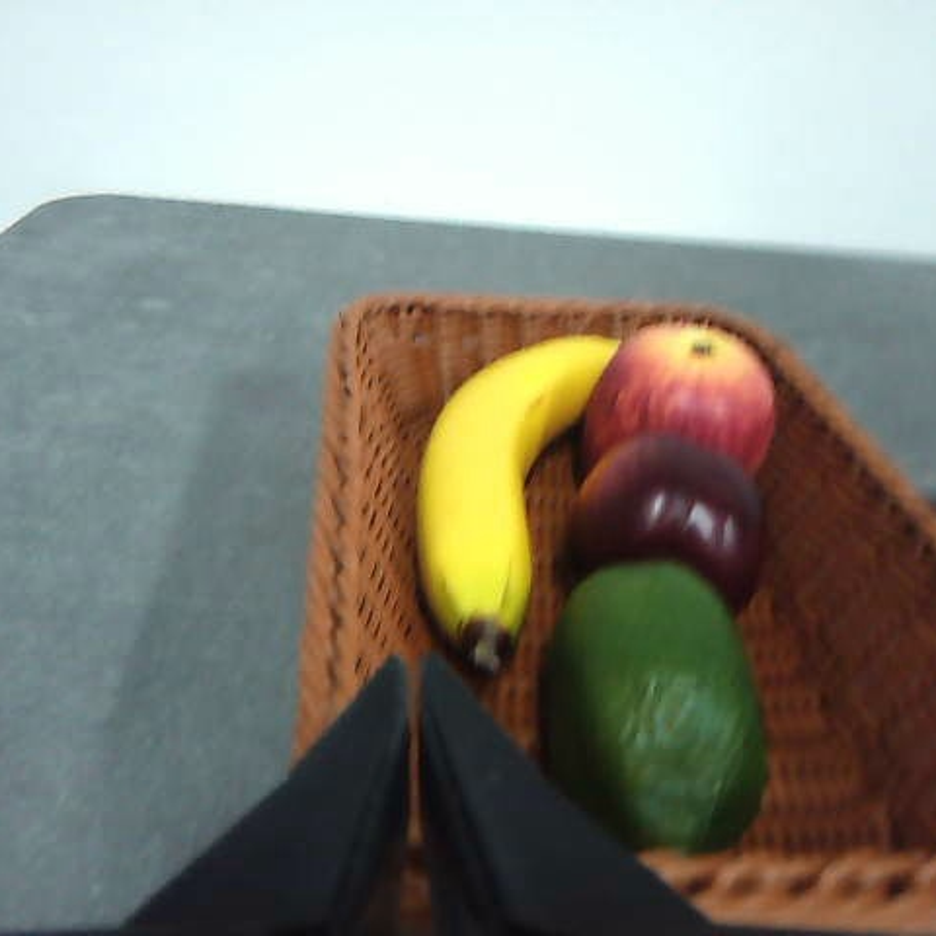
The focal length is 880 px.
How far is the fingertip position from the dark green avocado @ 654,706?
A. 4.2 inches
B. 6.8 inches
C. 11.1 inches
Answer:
A
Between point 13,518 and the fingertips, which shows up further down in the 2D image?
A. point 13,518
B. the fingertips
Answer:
B
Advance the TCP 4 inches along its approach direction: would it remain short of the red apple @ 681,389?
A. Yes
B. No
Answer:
A
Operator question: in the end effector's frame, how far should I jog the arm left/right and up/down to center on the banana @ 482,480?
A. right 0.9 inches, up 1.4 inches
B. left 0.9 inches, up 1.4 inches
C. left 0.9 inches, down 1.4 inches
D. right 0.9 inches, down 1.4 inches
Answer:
D
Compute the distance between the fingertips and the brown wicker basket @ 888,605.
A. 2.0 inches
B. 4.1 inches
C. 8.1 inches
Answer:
C
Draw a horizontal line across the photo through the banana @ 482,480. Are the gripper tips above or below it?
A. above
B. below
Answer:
B
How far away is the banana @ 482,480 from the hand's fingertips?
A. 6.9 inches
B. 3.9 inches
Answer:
A
